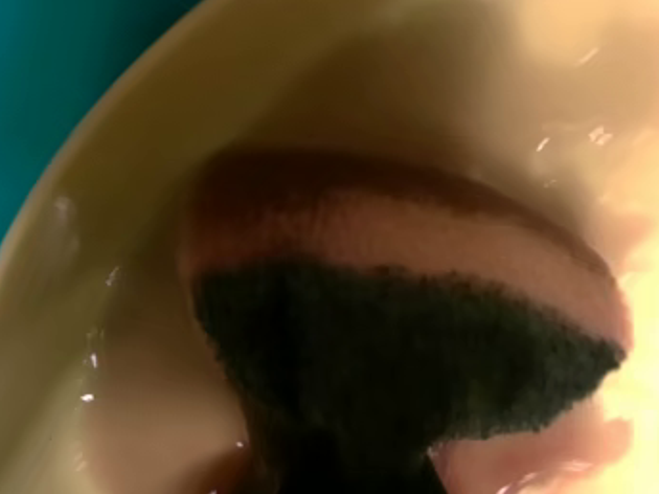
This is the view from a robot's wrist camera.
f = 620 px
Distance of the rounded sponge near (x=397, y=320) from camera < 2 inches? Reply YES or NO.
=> NO
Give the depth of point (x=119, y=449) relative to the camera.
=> 4.3 inches
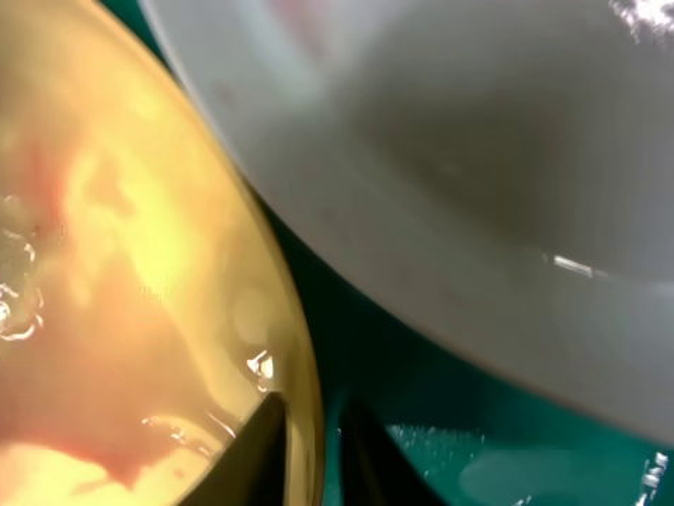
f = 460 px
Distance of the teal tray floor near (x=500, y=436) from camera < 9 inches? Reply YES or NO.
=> YES
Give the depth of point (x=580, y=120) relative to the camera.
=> 3.0 inches
